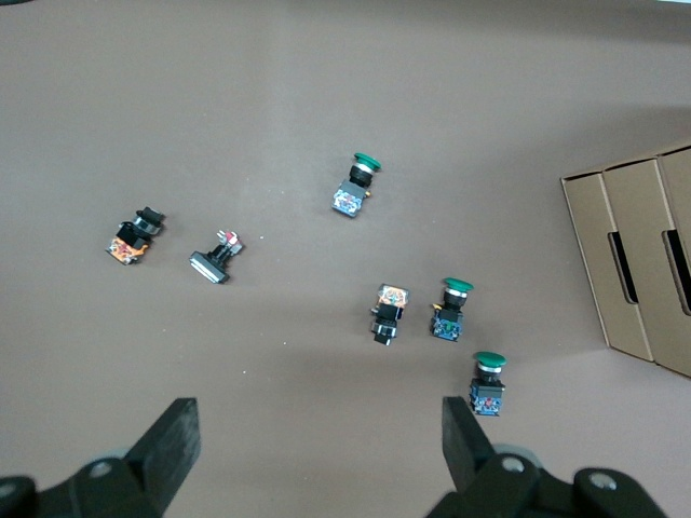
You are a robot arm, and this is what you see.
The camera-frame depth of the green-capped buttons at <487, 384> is 21.4in.
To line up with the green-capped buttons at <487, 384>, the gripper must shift right.
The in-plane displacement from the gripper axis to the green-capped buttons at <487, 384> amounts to 7.7in to the right and 5.7in down.
